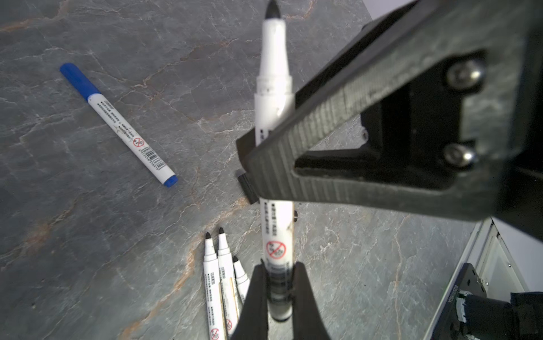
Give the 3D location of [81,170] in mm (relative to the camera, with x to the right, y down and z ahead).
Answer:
(-171, 3, 168)

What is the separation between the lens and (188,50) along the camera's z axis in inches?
9.63

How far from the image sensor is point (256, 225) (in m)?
0.225

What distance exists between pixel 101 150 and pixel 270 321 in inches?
9.10

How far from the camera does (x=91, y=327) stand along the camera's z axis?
0.480 feet

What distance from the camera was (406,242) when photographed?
33.3 centimetres

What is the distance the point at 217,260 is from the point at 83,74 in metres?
0.208

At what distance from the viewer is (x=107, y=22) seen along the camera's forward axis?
211 millimetres

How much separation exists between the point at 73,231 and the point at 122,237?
3.3 cm

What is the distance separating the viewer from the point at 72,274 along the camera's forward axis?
0.149m

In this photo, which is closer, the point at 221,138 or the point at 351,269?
the point at 221,138

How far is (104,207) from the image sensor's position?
16.8 cm

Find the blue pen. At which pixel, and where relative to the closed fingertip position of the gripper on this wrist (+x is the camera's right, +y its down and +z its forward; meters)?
[117,123], offset (-0.146, -0.088, 0.083)

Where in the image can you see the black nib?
(272,9)

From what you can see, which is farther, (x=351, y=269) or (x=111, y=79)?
(x=351, y=269)

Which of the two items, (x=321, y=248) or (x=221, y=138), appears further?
(x=321, y=248)

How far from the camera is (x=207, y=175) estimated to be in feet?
0.704

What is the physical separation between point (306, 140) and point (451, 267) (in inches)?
19.75

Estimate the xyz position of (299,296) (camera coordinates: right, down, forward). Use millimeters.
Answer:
(9, 45, 72)
